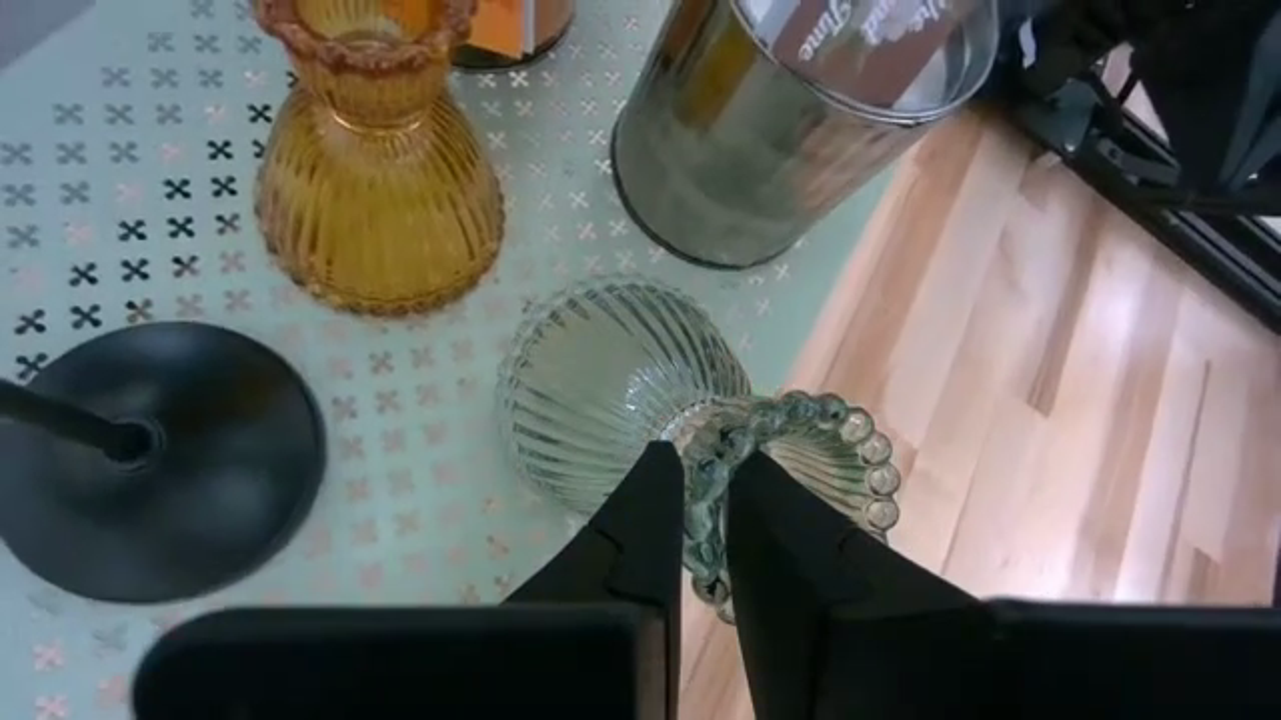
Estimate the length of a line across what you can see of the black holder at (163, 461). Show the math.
Physical size ≈ 6.8 cm
Edges: (163, 323), (163, 601)
Apparent size = 601 - 323 = 278 px
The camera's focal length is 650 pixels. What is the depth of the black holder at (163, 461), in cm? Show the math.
Depth = focal length · physical size / apparent size = 650 · 6.8 / 278 = 15.9 cm
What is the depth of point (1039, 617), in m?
0.04
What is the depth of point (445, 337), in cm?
19.1
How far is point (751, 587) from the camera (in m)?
0.08
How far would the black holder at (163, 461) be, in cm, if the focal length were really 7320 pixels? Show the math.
Depth = focal length · physical size / apparent size = 7320 · 6.8 / 278 = 179.1 cm
